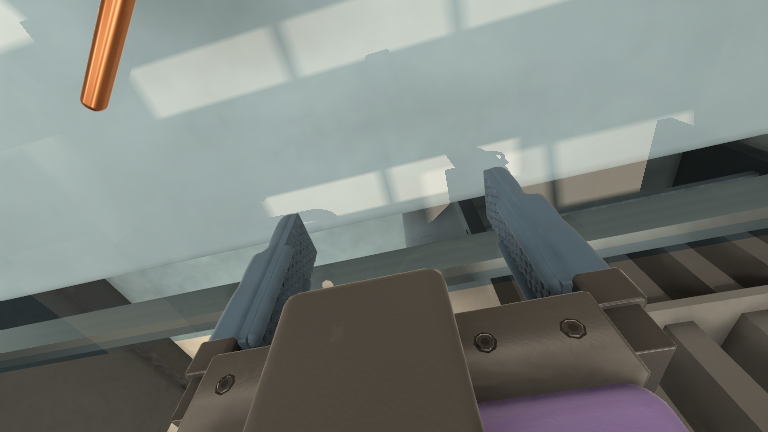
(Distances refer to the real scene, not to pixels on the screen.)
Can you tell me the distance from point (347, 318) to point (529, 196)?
0.311ft

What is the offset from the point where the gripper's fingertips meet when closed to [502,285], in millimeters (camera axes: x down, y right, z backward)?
(183, 305, -627)

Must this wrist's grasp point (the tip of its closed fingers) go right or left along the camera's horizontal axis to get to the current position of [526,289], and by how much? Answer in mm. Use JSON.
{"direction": "right", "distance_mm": 48}

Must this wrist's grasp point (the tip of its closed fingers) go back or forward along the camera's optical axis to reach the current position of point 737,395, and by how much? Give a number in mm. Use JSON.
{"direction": "forward", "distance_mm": 412}

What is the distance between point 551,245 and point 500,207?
2.9 cm

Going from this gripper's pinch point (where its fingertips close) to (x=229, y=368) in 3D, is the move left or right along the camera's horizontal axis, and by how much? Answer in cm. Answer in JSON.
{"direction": "left", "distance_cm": 4.3}

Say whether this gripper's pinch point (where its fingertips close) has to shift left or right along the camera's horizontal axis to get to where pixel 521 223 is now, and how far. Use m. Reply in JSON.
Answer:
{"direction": "right", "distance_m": 0.044}

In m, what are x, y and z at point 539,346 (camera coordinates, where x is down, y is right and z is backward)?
(0.026, 0.031, -0.060)

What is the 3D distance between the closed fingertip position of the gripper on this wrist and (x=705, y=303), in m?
0.887

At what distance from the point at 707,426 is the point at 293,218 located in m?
0.994

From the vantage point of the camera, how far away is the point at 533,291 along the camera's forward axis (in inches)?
4.27

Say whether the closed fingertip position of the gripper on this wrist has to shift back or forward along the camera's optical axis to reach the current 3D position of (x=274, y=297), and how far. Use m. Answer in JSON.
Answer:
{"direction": "back", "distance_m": 0.047}

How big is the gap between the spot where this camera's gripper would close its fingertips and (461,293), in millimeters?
265

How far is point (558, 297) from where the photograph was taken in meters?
0.068

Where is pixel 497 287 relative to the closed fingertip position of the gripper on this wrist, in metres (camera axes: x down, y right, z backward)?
(0.188, 0.292, -0.626)

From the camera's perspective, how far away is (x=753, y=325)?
0.661 meters

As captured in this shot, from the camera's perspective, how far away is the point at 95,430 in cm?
141.3

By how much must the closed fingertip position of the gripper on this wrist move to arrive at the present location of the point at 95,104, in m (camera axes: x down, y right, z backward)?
(-0.076, -0.205, -0.050)

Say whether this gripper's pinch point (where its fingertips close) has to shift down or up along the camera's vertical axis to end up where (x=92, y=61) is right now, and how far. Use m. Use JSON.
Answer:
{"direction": "up", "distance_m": 0.098}

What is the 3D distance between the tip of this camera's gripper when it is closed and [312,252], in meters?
0.049
